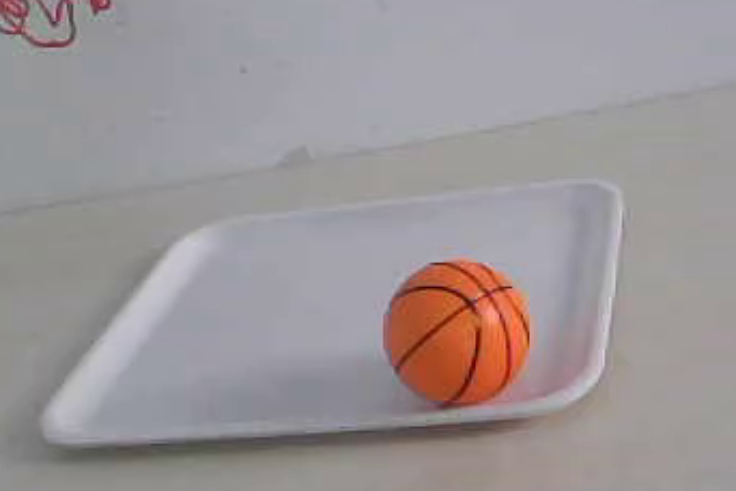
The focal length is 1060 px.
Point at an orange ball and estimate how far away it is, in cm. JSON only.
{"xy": [457, 332], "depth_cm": 41.3}
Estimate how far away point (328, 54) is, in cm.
65.9
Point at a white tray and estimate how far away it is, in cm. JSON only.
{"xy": [250, 313], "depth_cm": 54.9}
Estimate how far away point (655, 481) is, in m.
0.39
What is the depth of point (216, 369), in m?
0.51
